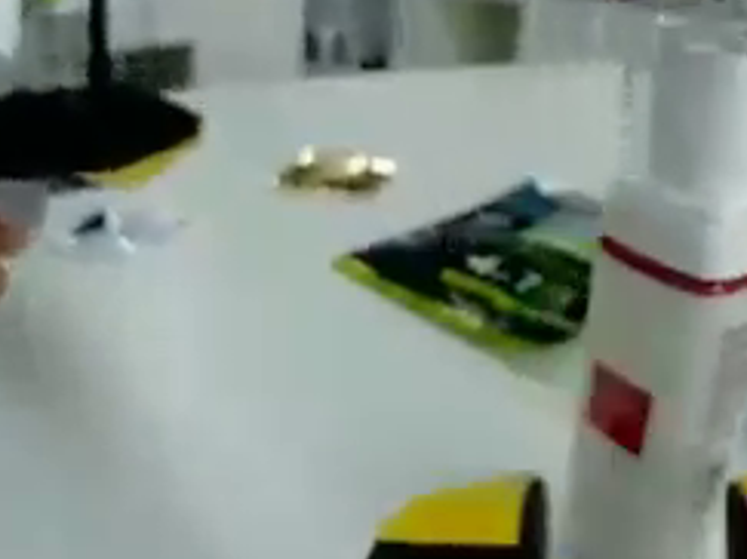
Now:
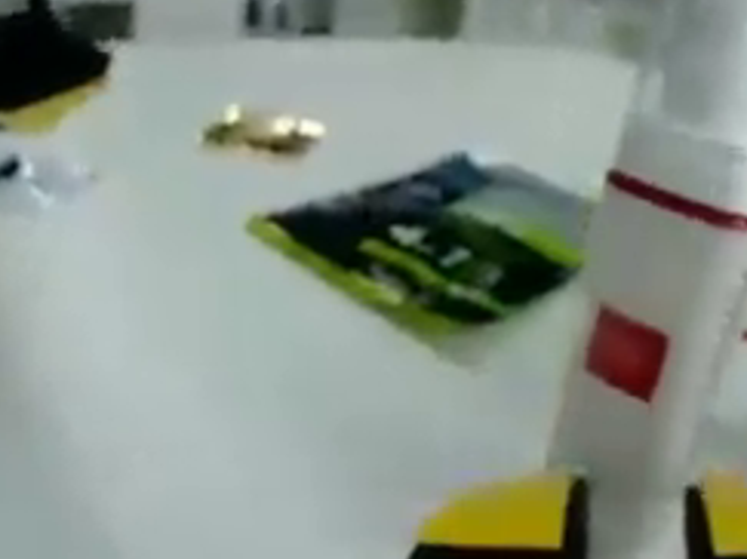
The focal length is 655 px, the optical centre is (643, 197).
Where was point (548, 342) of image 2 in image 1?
hidden
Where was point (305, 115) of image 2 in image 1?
[376, 153]
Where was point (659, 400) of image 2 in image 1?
moved
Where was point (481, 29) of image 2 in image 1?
[538, 48]
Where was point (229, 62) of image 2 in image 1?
[295, 103]
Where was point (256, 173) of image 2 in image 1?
[335, 212]
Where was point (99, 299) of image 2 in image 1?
[197, 340]
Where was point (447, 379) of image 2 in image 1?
[524, 395]
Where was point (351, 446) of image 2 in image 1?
[442, 460]
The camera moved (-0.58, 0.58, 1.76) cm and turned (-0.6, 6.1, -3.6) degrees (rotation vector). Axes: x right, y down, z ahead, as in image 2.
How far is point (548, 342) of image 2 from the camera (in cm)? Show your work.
Match in image 1: hidden, so can't triangulate
Depth: about 21.4 cm
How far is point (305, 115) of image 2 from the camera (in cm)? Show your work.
Match in image 1: (376, 153)
Lens distortion: too large to triangulate
Depth: about 38.6 cm
